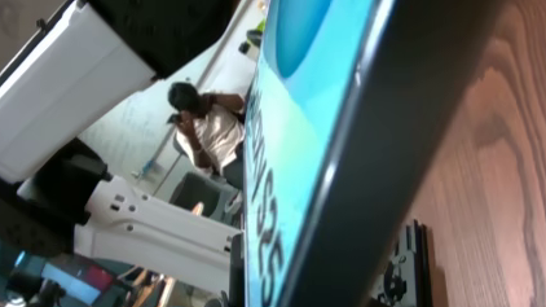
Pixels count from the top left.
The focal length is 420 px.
Query: Distance of point column 101, row 93 from the lens?
1) 0.10 metres
2) 0.24 metres
3) 0.16 metres
4) 0.07 metres
Result: 2) 0.24 metres
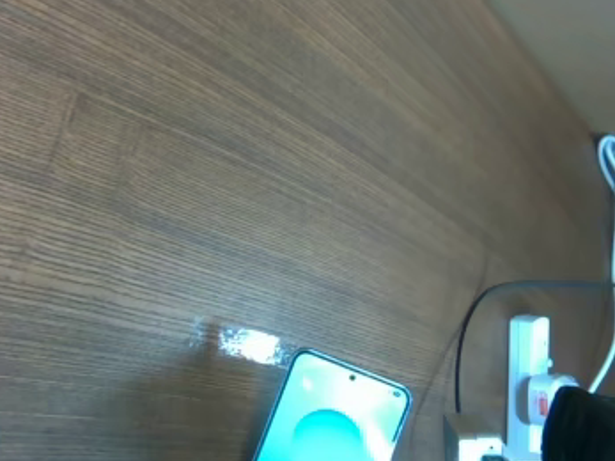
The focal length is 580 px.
Query: Distance of point column 75, row 375 from the lens?
1) 0.27 metres
2) 0.04 metres
3) 0.14 metres
4) 0.07 metres
Result: 1) 0.27 metres
